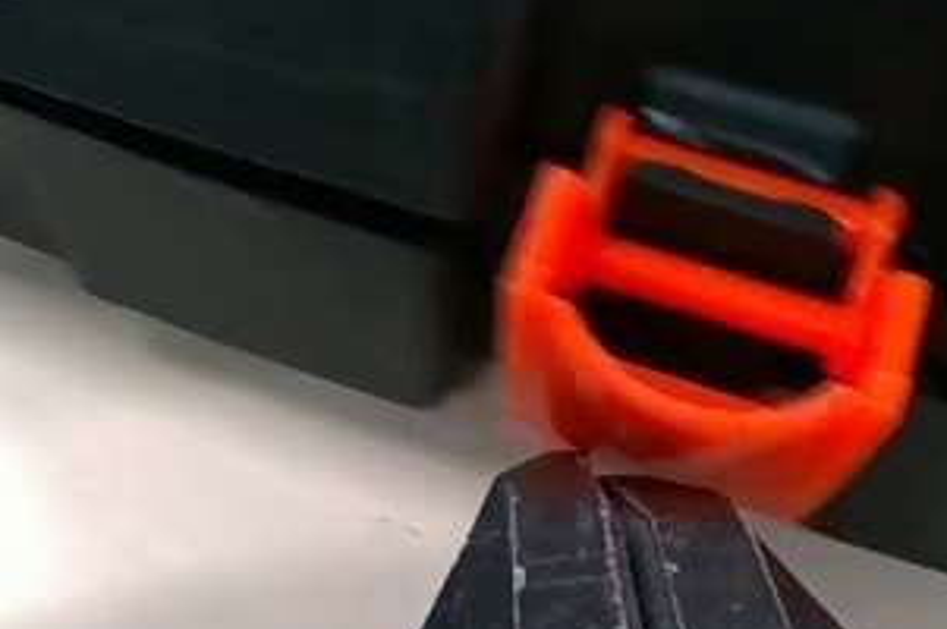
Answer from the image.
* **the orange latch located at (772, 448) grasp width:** 3 centimetres
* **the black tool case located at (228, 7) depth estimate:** 9 centimetres
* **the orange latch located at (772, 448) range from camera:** 8 centimetres
